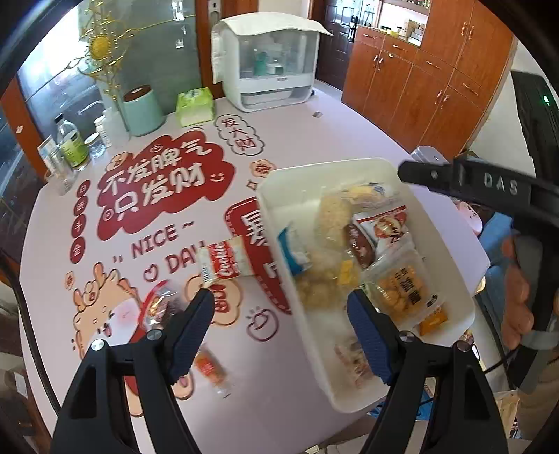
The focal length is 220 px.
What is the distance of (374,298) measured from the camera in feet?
0.875

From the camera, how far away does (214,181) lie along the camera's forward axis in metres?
0.394

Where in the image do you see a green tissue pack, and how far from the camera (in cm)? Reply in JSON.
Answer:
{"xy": [194, 105], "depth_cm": 45.7}

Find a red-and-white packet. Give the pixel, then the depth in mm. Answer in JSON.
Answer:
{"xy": [384, 224], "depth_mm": 299}

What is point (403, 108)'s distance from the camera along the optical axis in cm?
137.7

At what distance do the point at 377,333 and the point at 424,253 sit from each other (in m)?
0.291

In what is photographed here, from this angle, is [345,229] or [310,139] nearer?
[345,229]

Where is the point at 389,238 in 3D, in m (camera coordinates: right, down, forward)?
(0.166, 0.002, 0.291)

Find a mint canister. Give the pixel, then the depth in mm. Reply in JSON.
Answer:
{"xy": [142, 112], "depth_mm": 423}

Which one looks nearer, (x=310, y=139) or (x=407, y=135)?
(x=310, y=139)

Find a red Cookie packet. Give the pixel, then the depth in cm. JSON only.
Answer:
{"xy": [224, 260], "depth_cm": 29.8}

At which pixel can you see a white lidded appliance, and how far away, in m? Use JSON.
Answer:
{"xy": [266, 59], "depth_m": 0.420}

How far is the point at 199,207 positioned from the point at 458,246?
54.4 centimetres

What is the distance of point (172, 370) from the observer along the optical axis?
61 mm

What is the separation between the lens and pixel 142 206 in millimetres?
357

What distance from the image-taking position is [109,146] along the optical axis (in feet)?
1.510

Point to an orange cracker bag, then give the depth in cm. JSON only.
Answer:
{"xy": [402, 290], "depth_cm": 24.8}

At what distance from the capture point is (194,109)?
0.466 metres

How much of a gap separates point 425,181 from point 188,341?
0.176m

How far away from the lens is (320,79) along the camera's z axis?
254.5 cm

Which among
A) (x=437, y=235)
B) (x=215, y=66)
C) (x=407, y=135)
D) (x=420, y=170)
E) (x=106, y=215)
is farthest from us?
(x=407, y=135)

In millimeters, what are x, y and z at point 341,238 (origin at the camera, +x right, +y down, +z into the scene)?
(93, 2, 307)

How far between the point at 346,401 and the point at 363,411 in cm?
8.8
